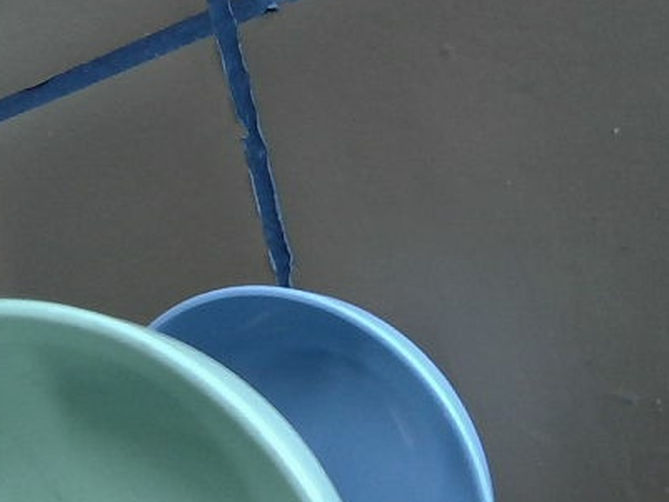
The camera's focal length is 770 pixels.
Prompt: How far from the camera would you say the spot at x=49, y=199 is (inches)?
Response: 13.3 inches

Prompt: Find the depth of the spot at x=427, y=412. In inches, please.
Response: 10.5 inches

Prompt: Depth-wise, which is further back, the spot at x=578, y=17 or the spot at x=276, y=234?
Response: The spot at x=276, y=234

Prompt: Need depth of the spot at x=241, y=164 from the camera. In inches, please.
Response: 11.7 inches

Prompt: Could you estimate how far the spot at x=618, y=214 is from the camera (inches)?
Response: 9.8 inches

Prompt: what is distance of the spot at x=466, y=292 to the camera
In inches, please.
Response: 10.6 inches

